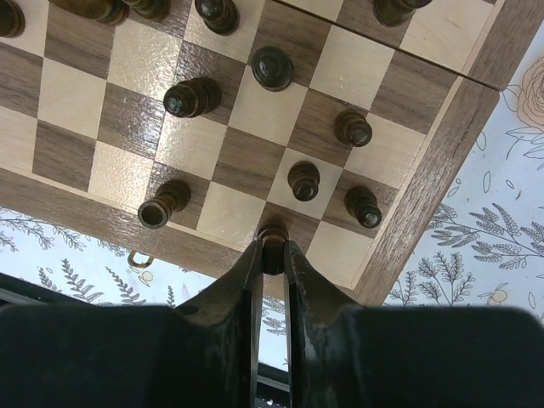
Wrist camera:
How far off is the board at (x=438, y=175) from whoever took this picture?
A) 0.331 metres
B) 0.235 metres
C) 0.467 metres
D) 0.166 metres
D
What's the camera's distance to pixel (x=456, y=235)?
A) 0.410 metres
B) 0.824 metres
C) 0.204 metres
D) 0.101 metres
C
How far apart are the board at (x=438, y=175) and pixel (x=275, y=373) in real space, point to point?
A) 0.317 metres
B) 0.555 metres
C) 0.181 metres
C
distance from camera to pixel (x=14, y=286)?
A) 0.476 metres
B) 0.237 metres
B
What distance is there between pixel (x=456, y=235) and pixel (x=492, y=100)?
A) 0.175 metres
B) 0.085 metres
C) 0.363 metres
B
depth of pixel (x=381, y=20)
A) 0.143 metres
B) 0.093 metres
A
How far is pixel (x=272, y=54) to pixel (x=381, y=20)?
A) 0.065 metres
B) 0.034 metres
A
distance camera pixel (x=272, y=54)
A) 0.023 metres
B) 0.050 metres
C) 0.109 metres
C
